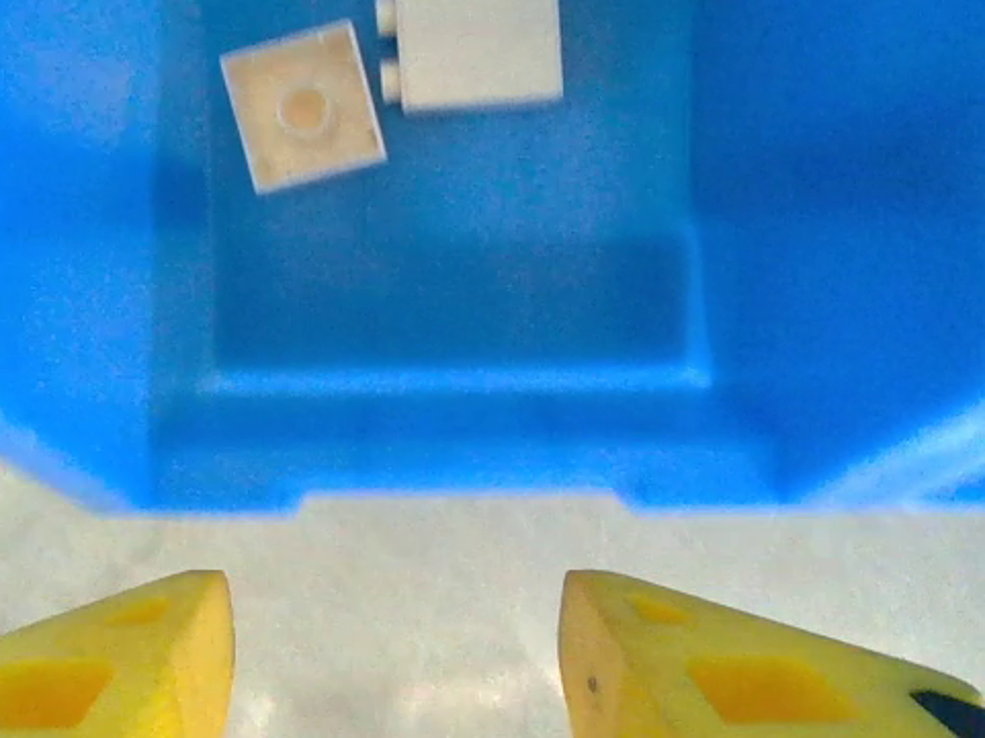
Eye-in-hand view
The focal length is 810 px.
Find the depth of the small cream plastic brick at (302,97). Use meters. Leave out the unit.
0.186
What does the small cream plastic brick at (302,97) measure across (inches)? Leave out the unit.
1.2
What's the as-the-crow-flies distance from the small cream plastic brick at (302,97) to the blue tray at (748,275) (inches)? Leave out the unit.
4.4
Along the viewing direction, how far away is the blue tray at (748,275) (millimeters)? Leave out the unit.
188
